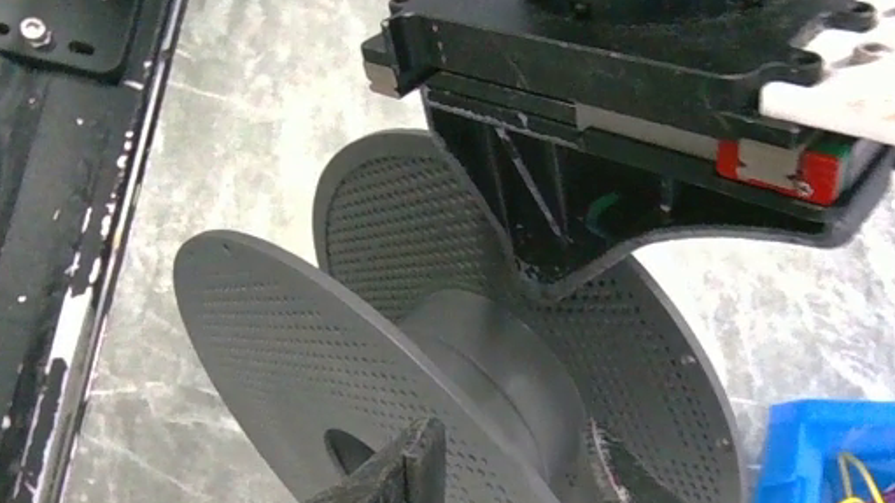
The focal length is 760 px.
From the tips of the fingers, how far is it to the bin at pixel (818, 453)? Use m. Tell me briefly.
Around 0.266 metres, I'd say.
